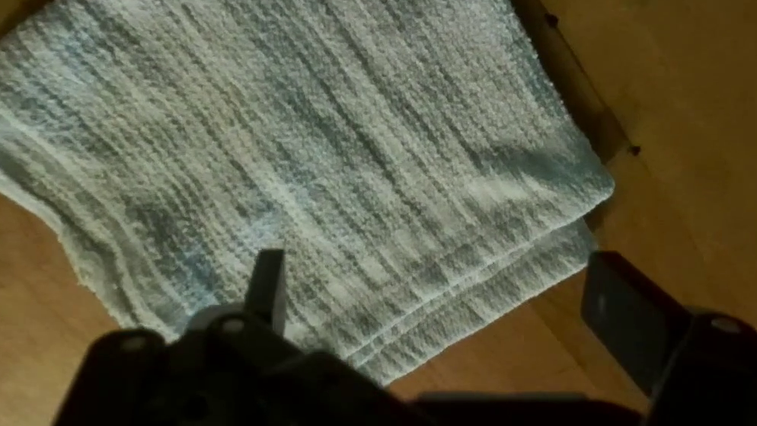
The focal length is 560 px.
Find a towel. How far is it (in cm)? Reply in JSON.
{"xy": [273, 88], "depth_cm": 21.2}
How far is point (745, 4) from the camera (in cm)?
22.4
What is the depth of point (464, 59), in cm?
21.5
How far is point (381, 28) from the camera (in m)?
0.209
